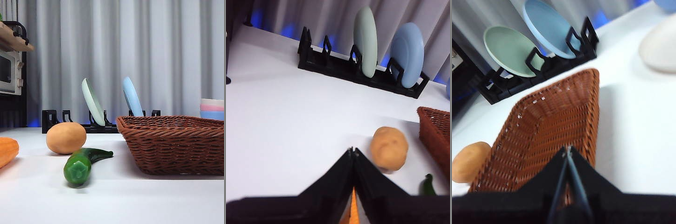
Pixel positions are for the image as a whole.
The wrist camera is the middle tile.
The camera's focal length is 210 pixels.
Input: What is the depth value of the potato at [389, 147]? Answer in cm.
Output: Roughly 32.5 centimeters
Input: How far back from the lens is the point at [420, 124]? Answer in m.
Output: Roughly 0.454 meters
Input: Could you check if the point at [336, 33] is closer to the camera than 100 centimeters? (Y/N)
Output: Y
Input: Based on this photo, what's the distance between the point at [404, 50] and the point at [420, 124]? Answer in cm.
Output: Roughly 26.5 centimeters
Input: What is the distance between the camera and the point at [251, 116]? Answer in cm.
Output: Roughly 36.0 centimeters
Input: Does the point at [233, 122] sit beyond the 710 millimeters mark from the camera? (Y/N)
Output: N
